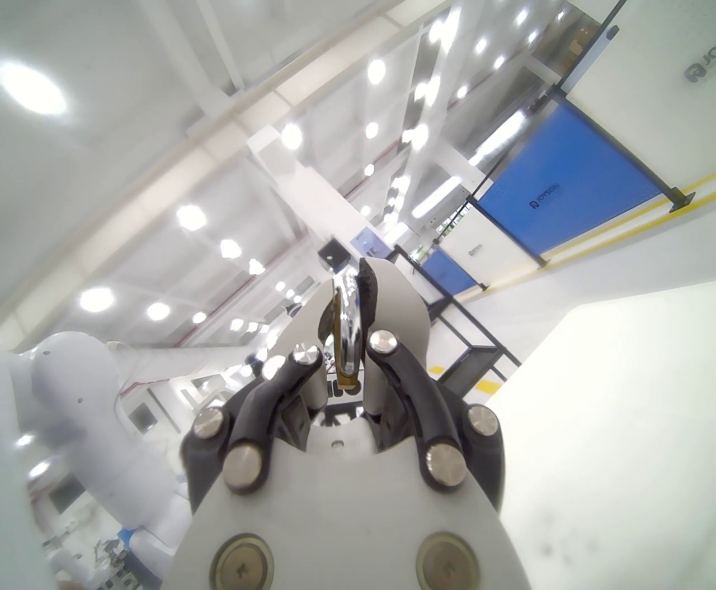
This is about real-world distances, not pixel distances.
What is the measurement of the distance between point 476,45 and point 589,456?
450.3cm

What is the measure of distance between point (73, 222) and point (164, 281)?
1223 mm

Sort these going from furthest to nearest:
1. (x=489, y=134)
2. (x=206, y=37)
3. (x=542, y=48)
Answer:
1. (x=489, y=134)
2. (x=542, y=48)
3. (x=206, y=37)

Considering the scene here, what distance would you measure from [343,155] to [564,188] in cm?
251.8

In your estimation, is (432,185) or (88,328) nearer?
(88,328)

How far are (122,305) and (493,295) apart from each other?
4.38 m

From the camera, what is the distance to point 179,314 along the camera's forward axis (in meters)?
3.73

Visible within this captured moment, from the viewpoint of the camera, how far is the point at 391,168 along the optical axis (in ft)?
14.90

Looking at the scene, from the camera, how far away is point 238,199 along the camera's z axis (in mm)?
2947

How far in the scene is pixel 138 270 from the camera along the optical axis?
8.708ft

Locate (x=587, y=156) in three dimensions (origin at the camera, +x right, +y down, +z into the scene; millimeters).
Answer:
(1759, -976, 1893)

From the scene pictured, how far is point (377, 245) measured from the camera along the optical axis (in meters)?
2.37

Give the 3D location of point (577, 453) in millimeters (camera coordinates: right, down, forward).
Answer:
(279, 208, 312)

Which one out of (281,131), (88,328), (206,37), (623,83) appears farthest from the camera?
(88,328)

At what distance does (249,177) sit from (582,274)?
320.3 cm

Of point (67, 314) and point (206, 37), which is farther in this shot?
point (67, 314)

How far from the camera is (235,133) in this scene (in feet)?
6.56

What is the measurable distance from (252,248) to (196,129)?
198.8 cm

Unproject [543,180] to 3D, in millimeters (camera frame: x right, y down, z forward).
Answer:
(1691, -940, 2297)

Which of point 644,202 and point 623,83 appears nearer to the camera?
point 623,83

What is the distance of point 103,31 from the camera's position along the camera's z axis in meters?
1.28

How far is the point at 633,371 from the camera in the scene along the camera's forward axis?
1.103 feet

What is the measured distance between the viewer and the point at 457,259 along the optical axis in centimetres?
395.0
